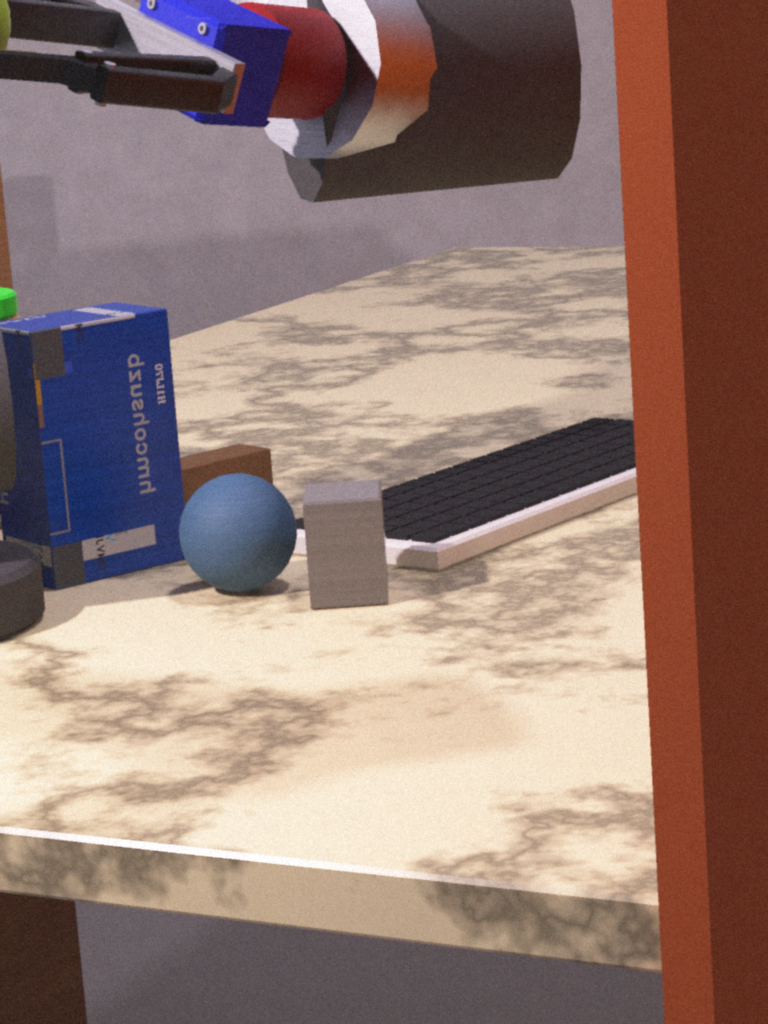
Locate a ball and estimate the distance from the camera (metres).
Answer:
(238, 532), 1.487 metres

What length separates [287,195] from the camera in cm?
505.2

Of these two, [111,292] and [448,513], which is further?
[111,292]

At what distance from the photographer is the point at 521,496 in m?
1.637

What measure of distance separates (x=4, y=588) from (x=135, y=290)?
11.930 feet

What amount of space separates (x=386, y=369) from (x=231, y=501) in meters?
0.754

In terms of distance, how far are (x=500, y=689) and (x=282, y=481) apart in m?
0.544

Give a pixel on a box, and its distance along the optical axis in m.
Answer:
(93,442), 1.559 m

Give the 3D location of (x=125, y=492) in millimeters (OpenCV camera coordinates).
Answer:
(-152, -11, 1577)

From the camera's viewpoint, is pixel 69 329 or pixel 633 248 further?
pixel 69 329

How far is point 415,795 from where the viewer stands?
1.151 metres

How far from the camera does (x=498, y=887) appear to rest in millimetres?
1041

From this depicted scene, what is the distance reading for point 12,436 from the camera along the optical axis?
1.438 meters

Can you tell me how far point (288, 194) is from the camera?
5.052m

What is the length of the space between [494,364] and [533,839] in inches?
45.71

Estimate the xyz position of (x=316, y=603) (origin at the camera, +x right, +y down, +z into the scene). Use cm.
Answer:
(-3.7, 5.0, 146.9)

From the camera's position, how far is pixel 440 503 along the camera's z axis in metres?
1.634

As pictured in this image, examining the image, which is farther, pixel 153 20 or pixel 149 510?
pixel 149 510

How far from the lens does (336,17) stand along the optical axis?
46.07 inches
